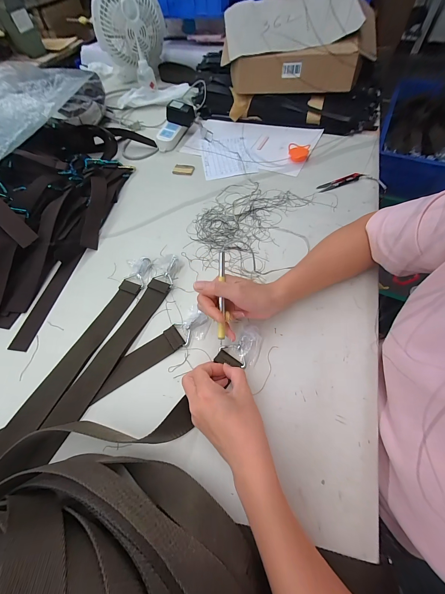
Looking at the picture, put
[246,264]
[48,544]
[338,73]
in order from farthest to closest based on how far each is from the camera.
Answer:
1. [338,73]
2. [246,264]
3. [48,544]

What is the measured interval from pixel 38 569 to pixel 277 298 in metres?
0.339

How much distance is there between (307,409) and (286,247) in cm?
29.4

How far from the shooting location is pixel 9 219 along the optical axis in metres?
0.460

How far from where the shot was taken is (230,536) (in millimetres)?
237

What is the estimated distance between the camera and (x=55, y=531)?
0.202 meters

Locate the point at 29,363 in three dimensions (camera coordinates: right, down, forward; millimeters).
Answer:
(-315, 109, 392)

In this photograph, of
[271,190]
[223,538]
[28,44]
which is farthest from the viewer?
[28,44]

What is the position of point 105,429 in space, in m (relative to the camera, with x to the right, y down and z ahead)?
(-0.152, 0.172, 0.312)

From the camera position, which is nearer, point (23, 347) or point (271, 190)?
point (23, 347)

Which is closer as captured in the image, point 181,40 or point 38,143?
point 38,143

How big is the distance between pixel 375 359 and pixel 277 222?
0.323m

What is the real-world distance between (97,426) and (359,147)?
0.887 meters

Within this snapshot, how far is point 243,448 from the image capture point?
0.810 feet

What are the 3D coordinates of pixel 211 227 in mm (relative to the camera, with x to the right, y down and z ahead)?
(-25, -155, 534)

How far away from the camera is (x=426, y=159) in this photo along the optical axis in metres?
1.044

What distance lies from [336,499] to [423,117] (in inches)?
75.87

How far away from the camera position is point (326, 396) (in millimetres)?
329

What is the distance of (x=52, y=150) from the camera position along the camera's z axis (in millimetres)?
650

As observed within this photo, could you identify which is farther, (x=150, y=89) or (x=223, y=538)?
(x=150, y=89)

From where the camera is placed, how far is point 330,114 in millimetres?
724

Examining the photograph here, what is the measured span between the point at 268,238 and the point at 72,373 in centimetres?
42.7

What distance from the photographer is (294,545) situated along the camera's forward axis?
0.753 feet
